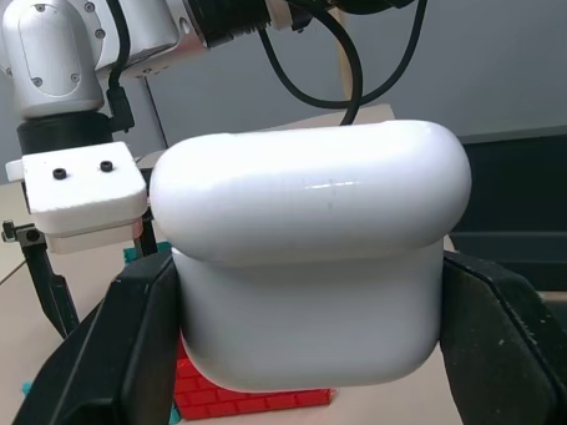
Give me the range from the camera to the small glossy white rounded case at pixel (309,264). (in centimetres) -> Around 8.5 centimetres
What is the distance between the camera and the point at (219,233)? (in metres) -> Around 0.076 metres
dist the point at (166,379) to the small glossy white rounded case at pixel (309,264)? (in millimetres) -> Around 32 millimetres
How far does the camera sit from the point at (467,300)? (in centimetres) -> Around 8.3 centimetres
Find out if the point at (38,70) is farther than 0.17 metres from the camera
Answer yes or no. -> Yes
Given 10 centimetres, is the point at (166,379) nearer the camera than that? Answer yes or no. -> Yes
